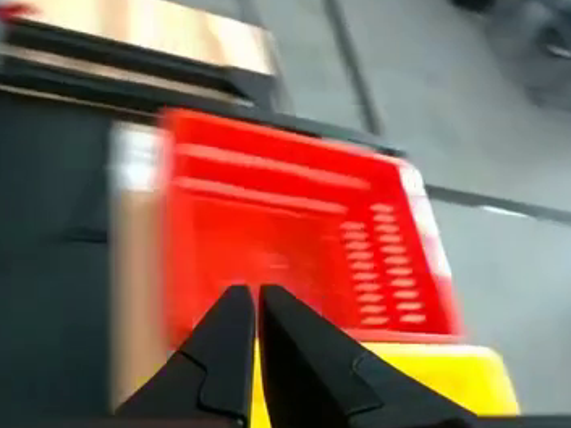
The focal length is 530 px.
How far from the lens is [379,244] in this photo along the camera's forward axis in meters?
0.320

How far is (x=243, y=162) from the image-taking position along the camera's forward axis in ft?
0.952

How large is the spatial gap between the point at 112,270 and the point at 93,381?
91 millimetres

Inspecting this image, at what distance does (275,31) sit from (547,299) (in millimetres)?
1433

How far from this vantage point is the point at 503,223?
219.1 cm

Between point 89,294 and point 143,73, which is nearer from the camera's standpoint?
point 89,294

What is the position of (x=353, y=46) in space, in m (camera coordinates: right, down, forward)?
(0.278, -0.711, 2.306)

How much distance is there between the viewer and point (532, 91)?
112.65 inches

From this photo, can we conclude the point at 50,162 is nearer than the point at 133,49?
Yes

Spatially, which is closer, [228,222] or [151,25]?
[228,222]

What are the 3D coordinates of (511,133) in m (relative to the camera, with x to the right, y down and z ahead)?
(1.017, -0.367, 2.562)

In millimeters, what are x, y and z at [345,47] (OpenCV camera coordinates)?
(241, -697, 2278)

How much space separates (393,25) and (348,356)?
2.708 meters

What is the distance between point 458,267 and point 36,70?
1.711m

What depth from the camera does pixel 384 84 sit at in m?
2.267

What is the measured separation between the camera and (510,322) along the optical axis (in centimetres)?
190.8

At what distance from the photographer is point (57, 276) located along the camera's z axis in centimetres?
38.8

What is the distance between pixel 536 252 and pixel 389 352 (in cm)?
215.8

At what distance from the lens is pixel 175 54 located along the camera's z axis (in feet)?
1.815

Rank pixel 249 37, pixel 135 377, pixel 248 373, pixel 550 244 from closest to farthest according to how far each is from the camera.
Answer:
pixel 248 373
pixel 135 377
pixel 249 37
pixel 550 244

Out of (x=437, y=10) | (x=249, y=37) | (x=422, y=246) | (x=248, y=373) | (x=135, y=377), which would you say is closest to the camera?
(x=248, y=373)

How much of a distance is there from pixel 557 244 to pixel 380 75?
997 millimetres

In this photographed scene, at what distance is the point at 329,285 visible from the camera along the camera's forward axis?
0.327 meters
